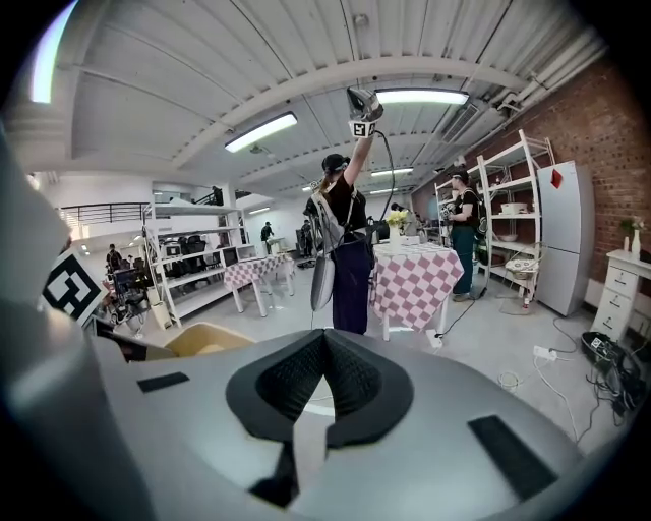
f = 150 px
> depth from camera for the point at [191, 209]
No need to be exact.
Estimated at 207 centimetres.
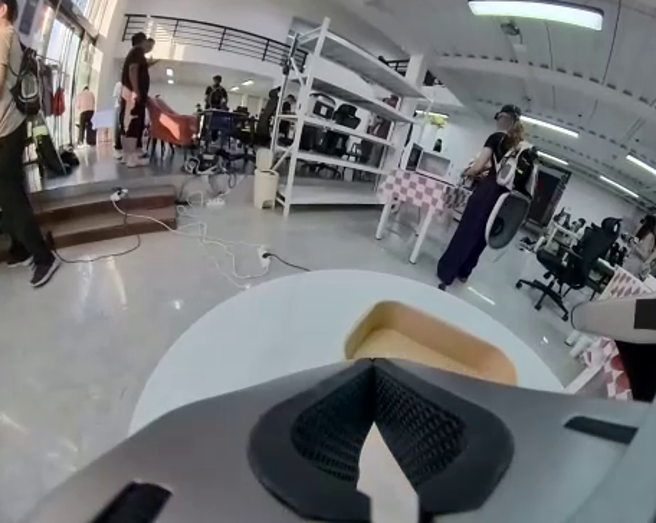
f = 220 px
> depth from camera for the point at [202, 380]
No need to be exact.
Estimated at 19 centimetres.
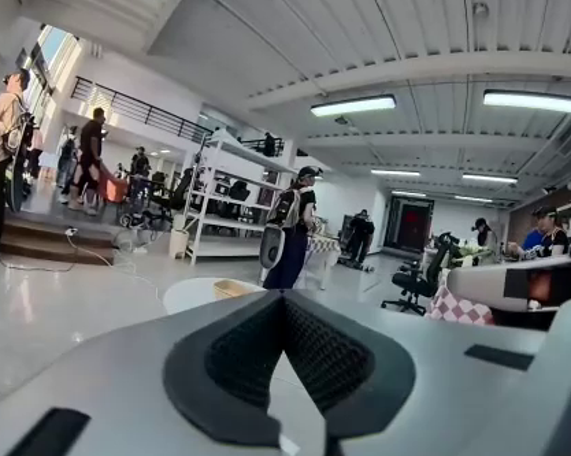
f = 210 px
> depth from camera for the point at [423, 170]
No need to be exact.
Estimated at 460 centimetres.
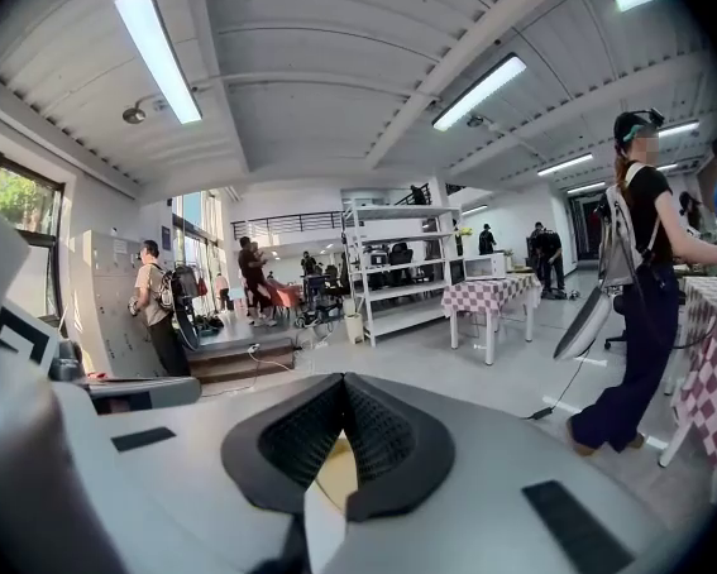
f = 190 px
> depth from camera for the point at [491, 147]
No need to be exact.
Estimated at 243 centimetres.
